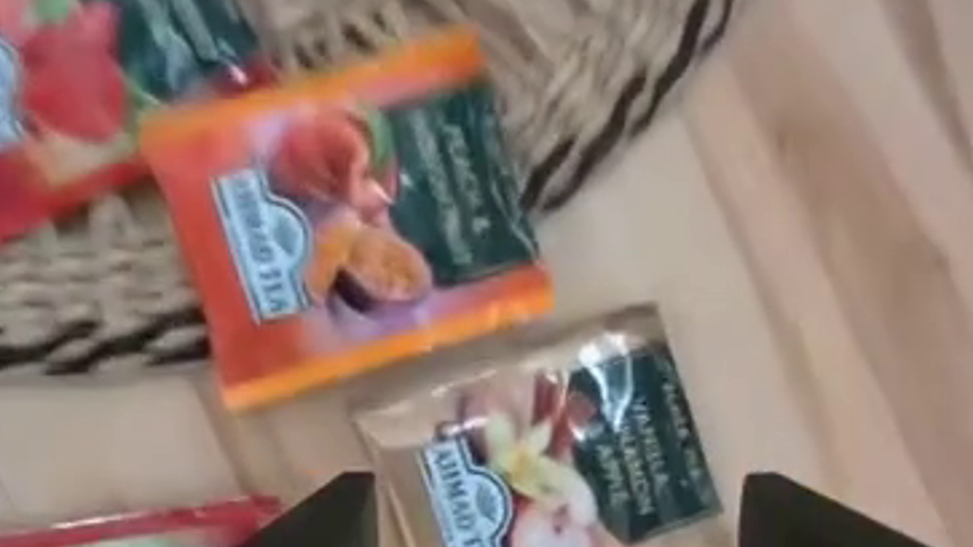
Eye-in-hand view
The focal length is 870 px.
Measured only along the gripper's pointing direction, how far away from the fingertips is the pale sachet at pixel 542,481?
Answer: The pale sachet at pixel 542,481: 8.4 centimeters.
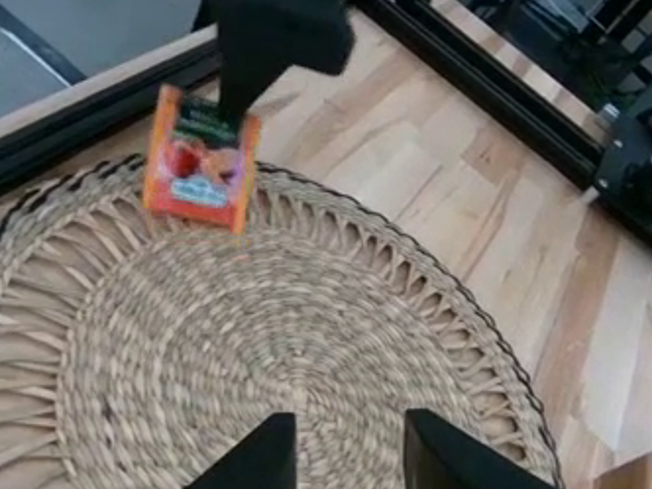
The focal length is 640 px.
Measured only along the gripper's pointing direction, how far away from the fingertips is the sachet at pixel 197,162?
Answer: The sachet at pixel 197,162: 30.3 centimeters.
